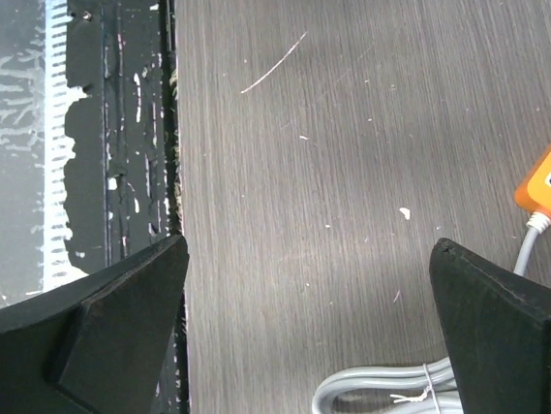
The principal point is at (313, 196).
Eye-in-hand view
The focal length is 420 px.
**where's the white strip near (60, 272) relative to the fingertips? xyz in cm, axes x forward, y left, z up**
(22.7, 22.6, -5.1)

